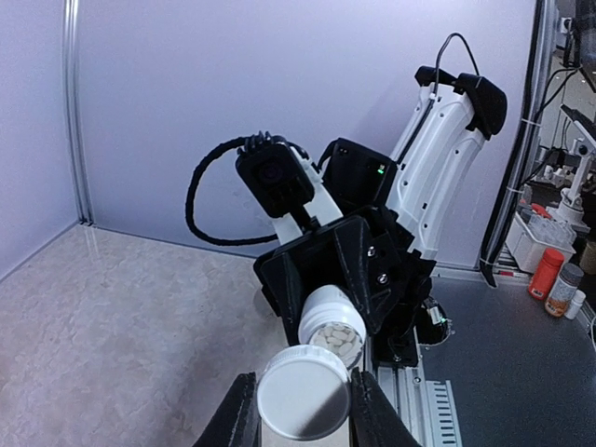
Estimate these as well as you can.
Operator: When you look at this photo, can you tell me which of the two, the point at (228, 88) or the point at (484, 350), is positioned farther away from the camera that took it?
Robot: The point at (228, 88)
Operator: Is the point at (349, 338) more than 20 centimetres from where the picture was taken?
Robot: No
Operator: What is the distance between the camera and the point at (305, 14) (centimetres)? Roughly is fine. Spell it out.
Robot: Fifty-two centimetres
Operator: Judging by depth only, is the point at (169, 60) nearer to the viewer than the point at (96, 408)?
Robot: No
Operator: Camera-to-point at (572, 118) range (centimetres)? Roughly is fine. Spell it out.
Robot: Forty-four centimetres
